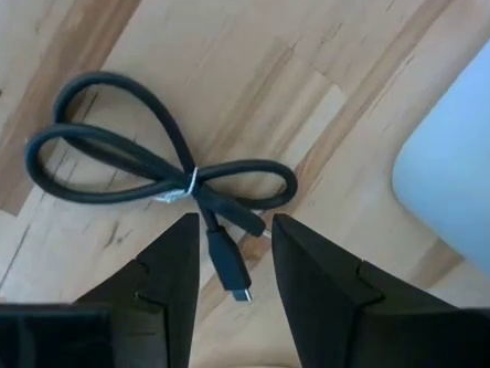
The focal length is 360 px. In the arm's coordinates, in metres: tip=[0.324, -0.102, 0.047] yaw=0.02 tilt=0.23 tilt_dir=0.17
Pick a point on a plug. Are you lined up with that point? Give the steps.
Plug: pixel (224, 251)
Where the gripper would land: (211, 197)
Offset right in the image ~ 0.006 m
Offset up in the image ~ -0.027 m
Image right, in the arm's axes = (cos(yaw), sin(yaw)) = (cos(0.02), sin(0.02)) = (1.000, 0.020)
Image up, in the arm's axes = (-sin(yaw), cos(yaw)) = (-0.020, 1.000)
Move = offset right * image right + offset up * image up = 0.006 * (1.000, 0.020) + (-0.027) * (-0.020, 1.000) = (0.007, -0.027) m
Target = tip + move = (0.324, -0.102) + (0.007, -0.027) = (0.331, -0.129) m
Distance to move = sqrt(0.007**2 + (-0.027)**2) = 0.028 m
Lined up (within 0.02 m)? 0.028 >= 0.02, so no
